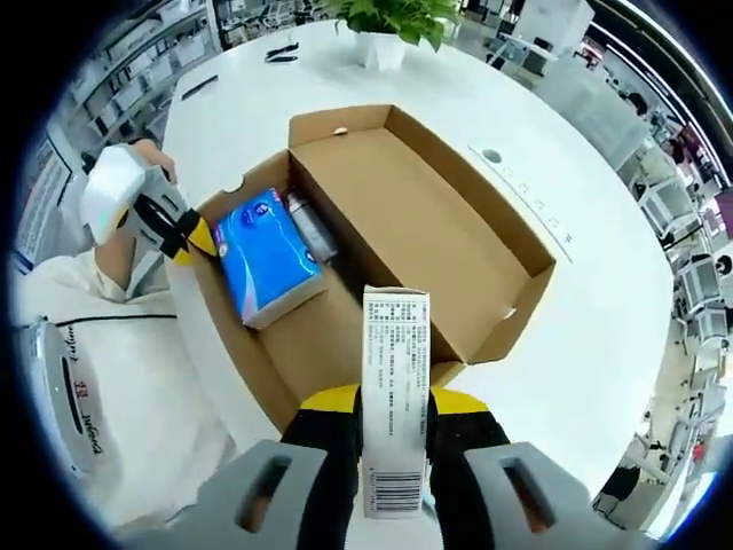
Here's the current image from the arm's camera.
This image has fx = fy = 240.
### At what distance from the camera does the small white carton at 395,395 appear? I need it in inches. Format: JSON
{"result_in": 3.6}

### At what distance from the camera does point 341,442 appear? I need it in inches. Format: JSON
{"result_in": 2.5}

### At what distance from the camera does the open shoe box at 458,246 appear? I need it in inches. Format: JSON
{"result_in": 9.4}

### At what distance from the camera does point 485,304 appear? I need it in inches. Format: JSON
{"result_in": 8.5}

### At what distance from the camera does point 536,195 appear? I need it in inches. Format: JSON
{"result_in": 14.7}

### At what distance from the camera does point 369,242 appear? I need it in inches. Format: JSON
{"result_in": 8.2}

